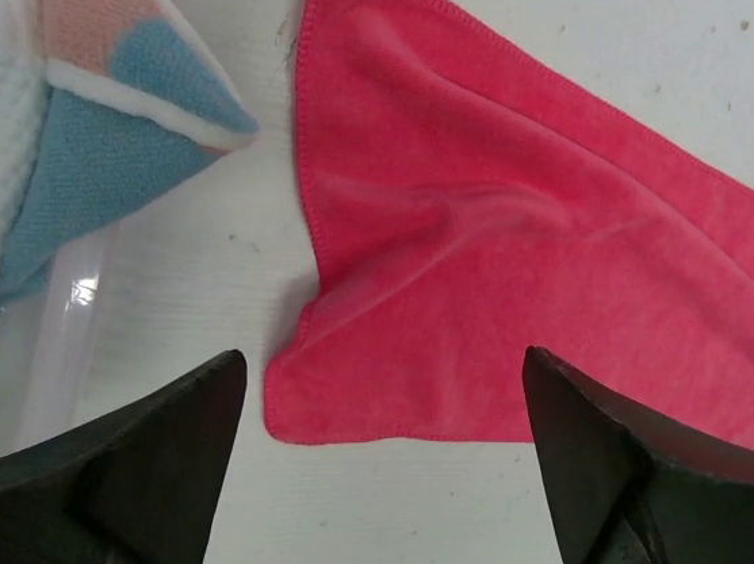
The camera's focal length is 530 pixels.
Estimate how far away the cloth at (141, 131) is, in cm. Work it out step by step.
True span ≈ 4.9 cm
Endpoints: (46, 119), (244, 145)
Apparent span = √((244 − 46)² + (145 − 119)²) = 200 px
Depth = focal length × true span ÷ apparent span = 530 × 4.9 ÷ 200 = 13.0 cm
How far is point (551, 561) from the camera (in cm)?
40.5
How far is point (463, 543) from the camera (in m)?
0.369
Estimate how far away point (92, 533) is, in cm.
7.4
